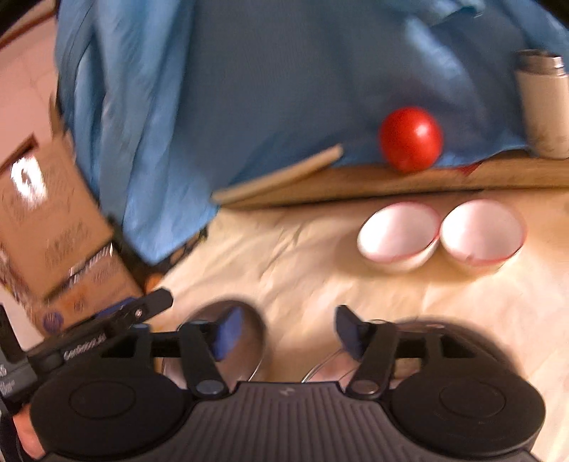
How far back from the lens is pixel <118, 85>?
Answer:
about 0.193 meters
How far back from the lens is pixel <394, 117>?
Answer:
about 0.234 meters
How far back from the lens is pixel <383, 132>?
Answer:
about 0.249 meters
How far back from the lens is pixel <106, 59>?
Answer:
about 0.165 meters
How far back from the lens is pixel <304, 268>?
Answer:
about 0.322 meters
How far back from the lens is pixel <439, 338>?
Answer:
about 0.075 meters
